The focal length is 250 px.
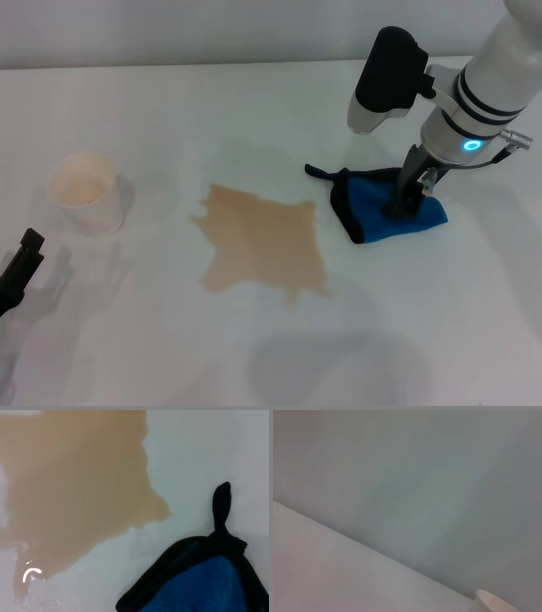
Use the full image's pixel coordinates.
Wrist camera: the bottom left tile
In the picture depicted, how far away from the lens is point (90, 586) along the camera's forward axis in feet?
0.571

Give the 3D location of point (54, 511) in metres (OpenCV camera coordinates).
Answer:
(-0.059, 0.000, 0.183)

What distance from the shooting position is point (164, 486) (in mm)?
190

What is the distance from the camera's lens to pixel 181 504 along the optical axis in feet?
0.618

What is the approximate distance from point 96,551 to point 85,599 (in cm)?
3.2

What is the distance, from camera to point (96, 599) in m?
0.173

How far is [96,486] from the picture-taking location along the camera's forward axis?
0.188 m

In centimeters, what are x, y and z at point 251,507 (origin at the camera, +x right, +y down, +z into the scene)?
(8.5, -0.3, 19.2)

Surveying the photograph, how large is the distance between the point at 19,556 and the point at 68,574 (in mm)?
36

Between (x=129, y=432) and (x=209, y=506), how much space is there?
83 mm

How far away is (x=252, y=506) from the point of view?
0.629 ft

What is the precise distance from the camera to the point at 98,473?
0.622 ft

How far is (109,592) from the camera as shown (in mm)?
174
